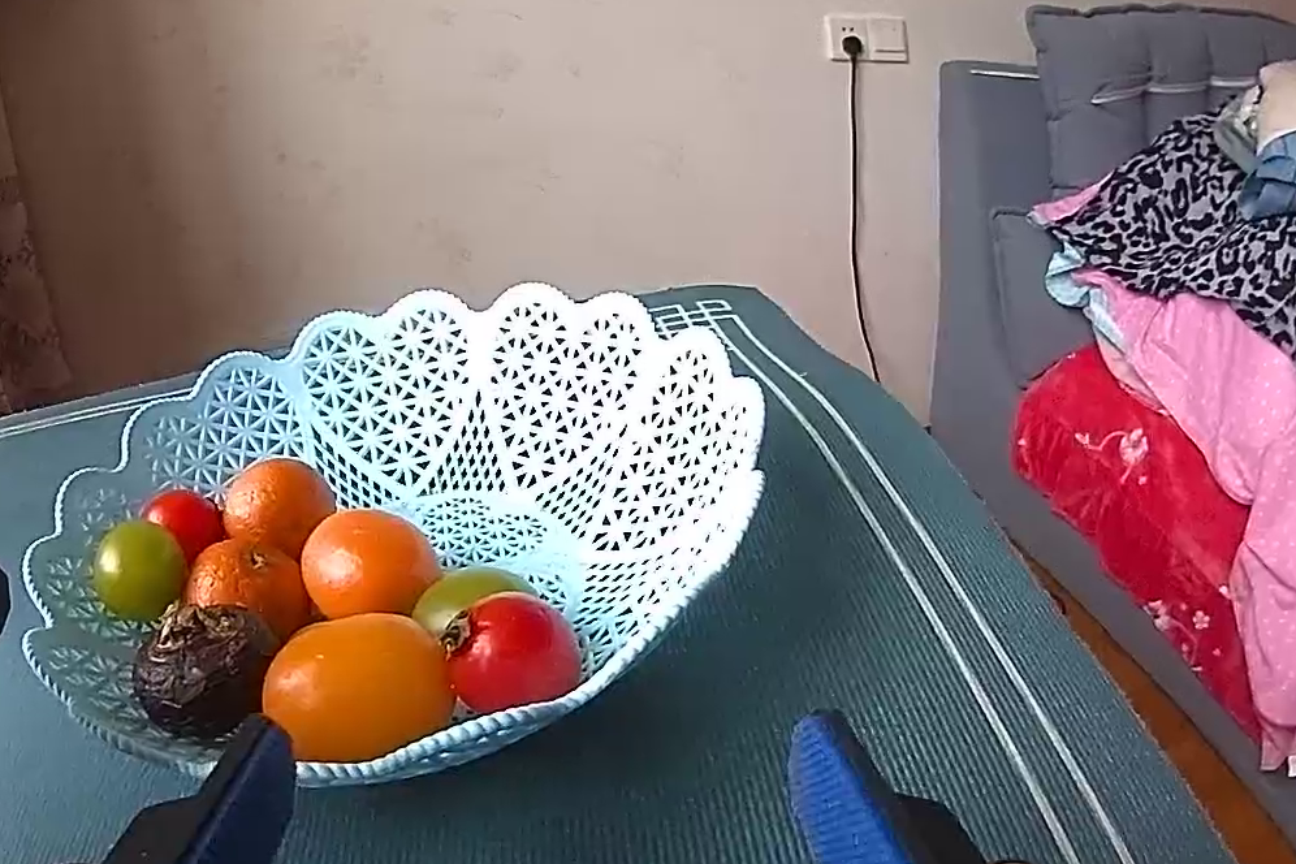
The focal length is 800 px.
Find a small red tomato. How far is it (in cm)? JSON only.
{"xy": [510, 648], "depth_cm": 16.7}
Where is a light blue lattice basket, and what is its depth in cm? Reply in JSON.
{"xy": [575, 448], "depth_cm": 28.0}
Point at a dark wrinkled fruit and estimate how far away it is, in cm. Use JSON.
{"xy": [199, 672], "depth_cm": 17.5}
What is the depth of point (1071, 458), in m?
1.138
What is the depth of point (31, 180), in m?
1.142
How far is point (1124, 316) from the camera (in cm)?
101.5
